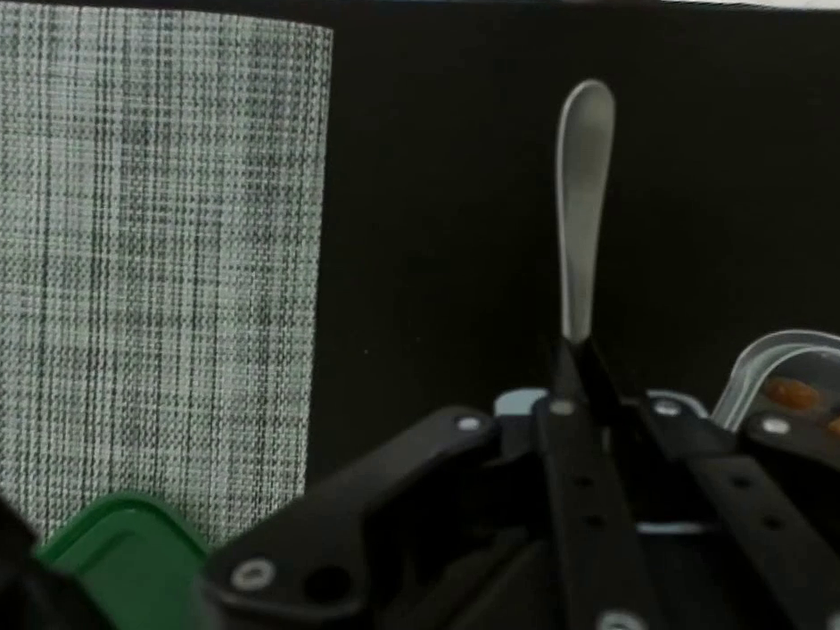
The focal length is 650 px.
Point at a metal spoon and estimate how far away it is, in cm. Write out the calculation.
Pixel: (583, 193)
Edges: (556, 208), (602, 213)
Apparent span = sqrt((602 - 556)^2 + (213 - 208)^2) = 46 px
Real span: about 1.3 cm
Depth = focal length * real span / apparent span = 650 * 1.3 / 46 = 18.4 cm
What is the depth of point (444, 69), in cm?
23.6
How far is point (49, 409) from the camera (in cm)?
25.3
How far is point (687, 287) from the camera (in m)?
0.236
